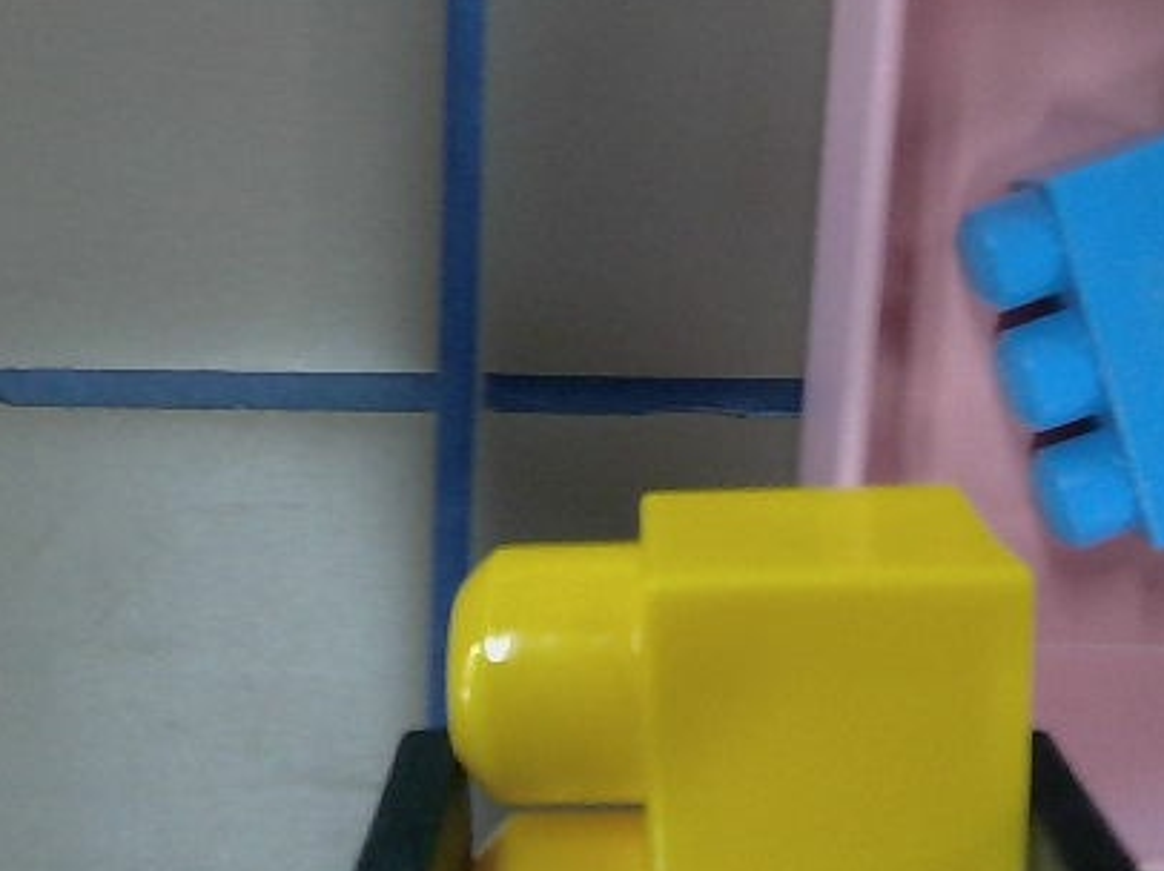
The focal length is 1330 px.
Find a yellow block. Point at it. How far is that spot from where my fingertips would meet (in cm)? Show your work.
Where the fingertips would meet: at (741, 785), depth ≈ 16.0 cm
Yellow block: at (792, 674), depth ≈ 13.9 cm
Forward = object depth - fingertip depth = 13.9 - 16.0 = -2.1 cm
Right of the fingertips ≈ 0.4 cm
Down from the fingertips ≈ -1.9 cm
Distance = √(forward² + right² + down²) = √((-2.1)² + 0.4² + (-1.9)²) = 2.9 cm
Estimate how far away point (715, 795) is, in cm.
14.1
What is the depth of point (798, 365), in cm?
33.3
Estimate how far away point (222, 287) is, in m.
0.328
